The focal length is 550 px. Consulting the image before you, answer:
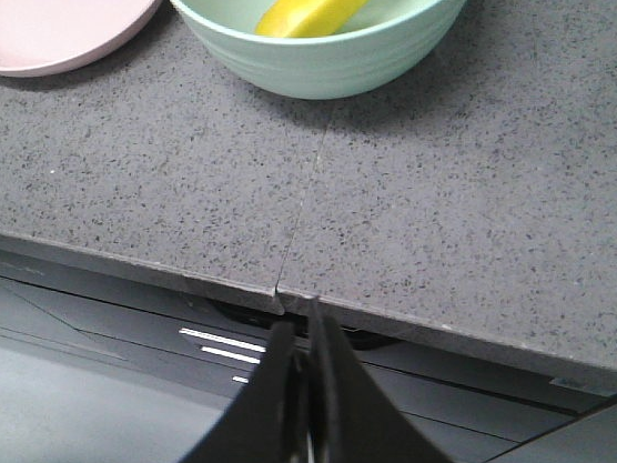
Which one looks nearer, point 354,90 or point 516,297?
point 516,297

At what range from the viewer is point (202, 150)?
0.364m

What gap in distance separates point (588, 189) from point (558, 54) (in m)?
0.103

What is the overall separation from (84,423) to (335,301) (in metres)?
1.039

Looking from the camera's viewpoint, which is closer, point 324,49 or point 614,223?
point 324,49

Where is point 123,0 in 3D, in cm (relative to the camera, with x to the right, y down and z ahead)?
(-14.9, -18.6, 43.5)

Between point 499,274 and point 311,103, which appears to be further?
point 311,103

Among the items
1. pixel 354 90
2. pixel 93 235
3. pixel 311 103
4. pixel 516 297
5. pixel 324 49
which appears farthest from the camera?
pixel 311 103

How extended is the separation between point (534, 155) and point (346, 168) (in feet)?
0.370

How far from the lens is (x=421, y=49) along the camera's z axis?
0.303 m

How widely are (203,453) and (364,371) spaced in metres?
0.031

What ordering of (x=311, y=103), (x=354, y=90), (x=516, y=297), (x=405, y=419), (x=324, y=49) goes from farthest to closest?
(x=311, y=103)
(x=354, y=90)
(x=516, y=297)
(x=324, y=49)
(x=405, y=419)

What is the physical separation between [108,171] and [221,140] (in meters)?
0.079

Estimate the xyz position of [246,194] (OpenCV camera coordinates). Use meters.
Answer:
(-0.039, -0.023, 0.345)

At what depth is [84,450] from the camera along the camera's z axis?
113.2cm

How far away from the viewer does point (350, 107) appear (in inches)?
14.41

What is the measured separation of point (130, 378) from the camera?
1.187 m

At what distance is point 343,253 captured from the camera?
320mm

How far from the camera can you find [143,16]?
1.293 ft

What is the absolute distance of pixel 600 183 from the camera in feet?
1.055

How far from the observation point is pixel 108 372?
1.196 metres

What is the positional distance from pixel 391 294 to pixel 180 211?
0.141 m

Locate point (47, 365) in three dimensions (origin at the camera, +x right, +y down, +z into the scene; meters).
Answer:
(-0.578, 0.296, 1.215)
